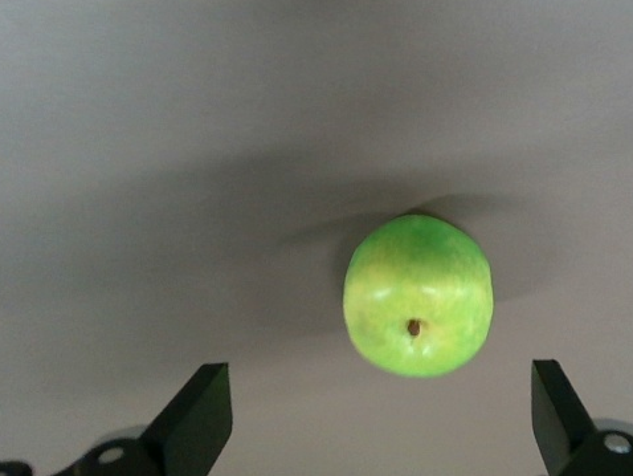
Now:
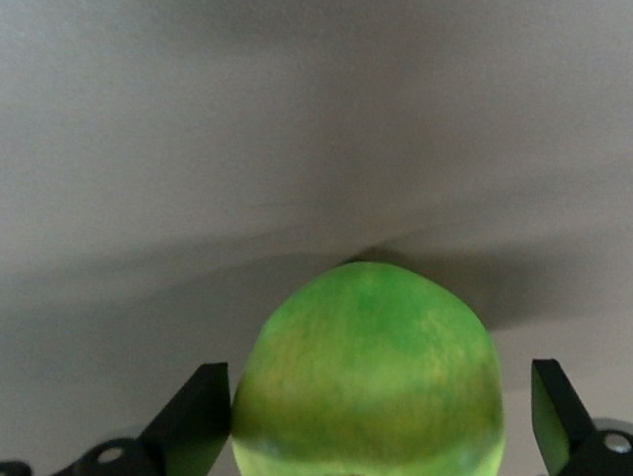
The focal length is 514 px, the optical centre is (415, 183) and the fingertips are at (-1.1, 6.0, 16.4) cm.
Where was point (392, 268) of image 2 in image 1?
[433, 218]
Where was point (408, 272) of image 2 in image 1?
[442, 220]
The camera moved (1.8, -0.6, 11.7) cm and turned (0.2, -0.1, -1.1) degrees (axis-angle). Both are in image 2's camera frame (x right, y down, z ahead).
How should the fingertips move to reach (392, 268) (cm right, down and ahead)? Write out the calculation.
In image 1: (433, 218)
Lens distortion: small
With the camera's turn undone = (433, 218) rotated by (-0.2, 0.1, 1.1) degrees = (433, 220)
Parallax in y = 220 - 268 = -48 px
Pixels from centre = 220 - 183 = 37 px
Depth = (focal length * move down - pixels from centre * move ahead) / parallax = (514 * (-0.6) - 37 * 11.7) / (-48) = (-308.4 - 432.9) / (-48) = -741.3 / (-48) = 15.4 cm
Right of the camera = (x - centre x) * depth / focal length = (392 - 415) * 15.4 / 514 = -0.7 cm
Down from the camera = (y - centre y) * depth / focal length = (268 - 183) * 15.4 / 514 = 2.5 cm
From the fingertips = (right, down, depth) - fingertips = (-0.7, 2.5, 15.4) - (-1.1, 6.0, 16.4) = (0.4, -3.5, -1.0) cm
Would the fingertips close on that exact spot? no
